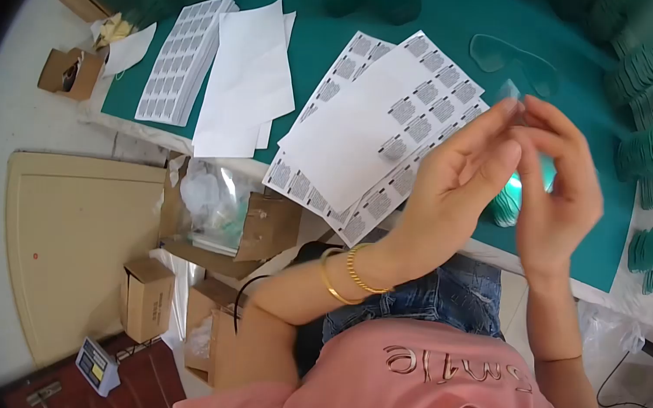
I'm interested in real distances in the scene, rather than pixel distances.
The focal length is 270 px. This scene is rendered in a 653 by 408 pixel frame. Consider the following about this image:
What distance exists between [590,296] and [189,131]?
73.0 cm

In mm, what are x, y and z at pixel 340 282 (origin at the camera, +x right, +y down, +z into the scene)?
(11, 70, 235)

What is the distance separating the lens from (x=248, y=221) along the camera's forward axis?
727 millimetres

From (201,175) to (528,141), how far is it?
87.1 centimetres

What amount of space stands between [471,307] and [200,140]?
53.8 cm

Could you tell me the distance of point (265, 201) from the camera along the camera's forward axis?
0.753m

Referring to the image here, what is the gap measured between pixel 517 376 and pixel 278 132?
406 millimetres

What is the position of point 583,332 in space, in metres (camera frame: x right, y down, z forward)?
(1.030, 0.523, 0.618)

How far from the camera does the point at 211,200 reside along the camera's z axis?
2.788 feet

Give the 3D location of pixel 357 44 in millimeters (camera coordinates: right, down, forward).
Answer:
(35, -226, 330)

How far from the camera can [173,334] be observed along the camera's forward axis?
119.5 centimetres

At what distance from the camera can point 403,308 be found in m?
0.352

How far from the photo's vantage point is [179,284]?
1.176 meters

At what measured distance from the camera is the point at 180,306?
1.159m

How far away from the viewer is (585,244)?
25.7cm

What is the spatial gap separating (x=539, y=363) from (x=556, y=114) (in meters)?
0.311

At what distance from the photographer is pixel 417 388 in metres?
0.154
